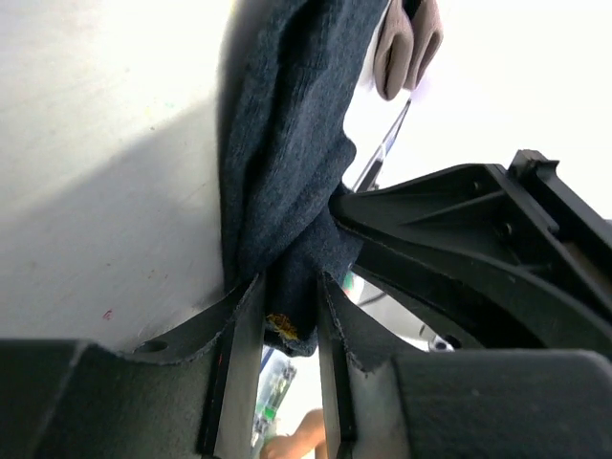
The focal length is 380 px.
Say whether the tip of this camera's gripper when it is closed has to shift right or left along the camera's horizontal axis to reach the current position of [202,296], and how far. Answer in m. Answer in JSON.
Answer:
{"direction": "left", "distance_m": 0.026}

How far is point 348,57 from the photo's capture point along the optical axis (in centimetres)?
11.8

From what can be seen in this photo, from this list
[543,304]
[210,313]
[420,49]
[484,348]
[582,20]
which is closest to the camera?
[210,313]

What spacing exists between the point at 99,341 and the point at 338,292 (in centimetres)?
6.6

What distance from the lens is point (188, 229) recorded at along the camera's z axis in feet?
0.284

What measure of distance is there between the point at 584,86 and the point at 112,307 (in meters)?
0.653

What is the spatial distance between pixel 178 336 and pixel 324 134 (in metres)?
0.091

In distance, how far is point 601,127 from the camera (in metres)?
0.534

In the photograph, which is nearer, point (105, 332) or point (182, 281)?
point (105, 332)

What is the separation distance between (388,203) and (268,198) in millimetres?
81

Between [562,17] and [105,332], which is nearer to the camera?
[105,332]

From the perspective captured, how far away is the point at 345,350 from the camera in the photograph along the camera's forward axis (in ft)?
0.233

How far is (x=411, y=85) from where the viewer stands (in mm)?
221

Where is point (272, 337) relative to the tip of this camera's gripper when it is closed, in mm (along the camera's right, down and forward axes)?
(-8, 27, 8)

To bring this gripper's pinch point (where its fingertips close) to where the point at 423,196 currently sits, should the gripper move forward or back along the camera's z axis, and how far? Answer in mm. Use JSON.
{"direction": "forward", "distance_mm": 29}

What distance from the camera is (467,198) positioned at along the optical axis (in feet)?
0.575

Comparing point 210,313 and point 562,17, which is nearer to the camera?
point 210,313

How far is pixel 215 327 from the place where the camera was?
8.6cm

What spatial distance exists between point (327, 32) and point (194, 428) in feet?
0.275

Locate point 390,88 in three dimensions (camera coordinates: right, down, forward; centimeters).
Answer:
(5.1, -8.5, 22.0)

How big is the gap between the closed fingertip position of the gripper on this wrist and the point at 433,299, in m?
0.068

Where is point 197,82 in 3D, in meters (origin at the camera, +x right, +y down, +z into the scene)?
(-0.018, -0.026, 0.064)

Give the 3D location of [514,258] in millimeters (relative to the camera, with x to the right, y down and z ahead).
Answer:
(83, 10, 146)

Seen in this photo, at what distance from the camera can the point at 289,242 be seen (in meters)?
0.145

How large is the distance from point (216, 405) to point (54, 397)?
0.045 meters

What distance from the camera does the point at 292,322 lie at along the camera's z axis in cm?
14.4

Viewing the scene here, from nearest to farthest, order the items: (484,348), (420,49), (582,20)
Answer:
(484,348), (420,49), (582,20)
